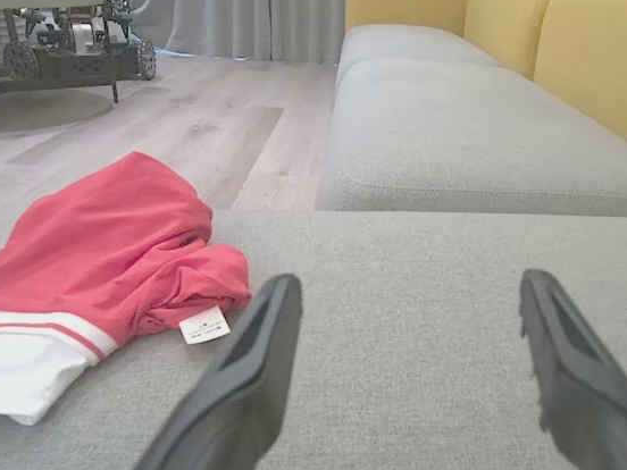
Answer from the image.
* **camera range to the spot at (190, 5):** 385.8 centimeters
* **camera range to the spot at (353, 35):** 253.9 centimeters
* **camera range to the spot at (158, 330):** 37.8 centimeters
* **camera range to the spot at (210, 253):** 39.3 centimeters
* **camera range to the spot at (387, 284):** 42.0 centimeters
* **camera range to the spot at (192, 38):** 393.9 centimeters
